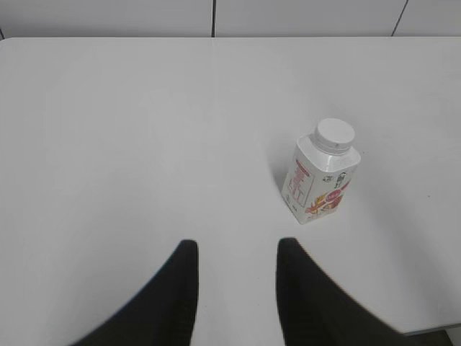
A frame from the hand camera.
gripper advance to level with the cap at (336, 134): 9.4 inches
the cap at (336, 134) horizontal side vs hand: right
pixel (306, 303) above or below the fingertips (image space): below
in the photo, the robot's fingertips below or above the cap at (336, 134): below
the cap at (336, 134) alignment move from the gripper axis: right by 4.0 inches, down by 1.0 inches
